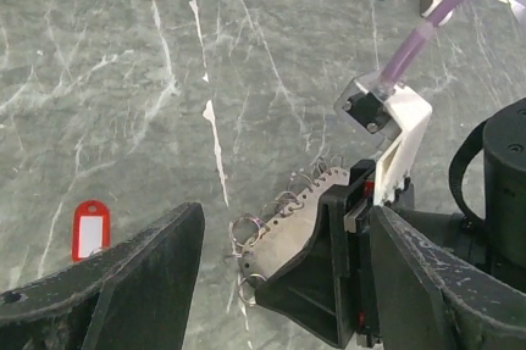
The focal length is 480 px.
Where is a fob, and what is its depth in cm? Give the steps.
Position in the image: (91, 229)
Endpoints: (72, 230), (108, 230)
Size in the image = 108 − 72 = 36 px
Actual size ≈ 2.3 cm
Depth = focal length × actual size / size in the image = 480 × 2.3 / 36 = 30.7 cm
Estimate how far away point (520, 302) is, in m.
0.08
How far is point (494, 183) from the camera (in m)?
0.20
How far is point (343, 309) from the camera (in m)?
0.28
